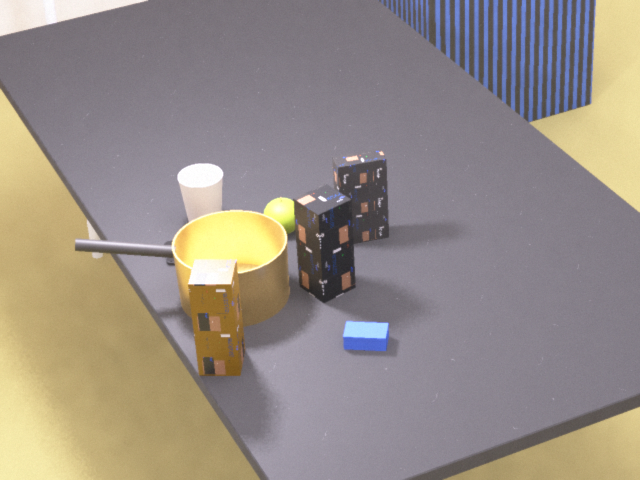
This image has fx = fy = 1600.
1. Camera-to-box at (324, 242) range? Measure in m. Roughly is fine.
approx. 2.7 m
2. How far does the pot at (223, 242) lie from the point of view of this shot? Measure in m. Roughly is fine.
approx. 2.9 m
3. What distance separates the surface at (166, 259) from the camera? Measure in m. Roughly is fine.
approx. 2.9 m
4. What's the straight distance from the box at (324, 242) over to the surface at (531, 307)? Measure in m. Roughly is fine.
approx. 0.4 m
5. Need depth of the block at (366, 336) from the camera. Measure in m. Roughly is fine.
approx. 2.7 m
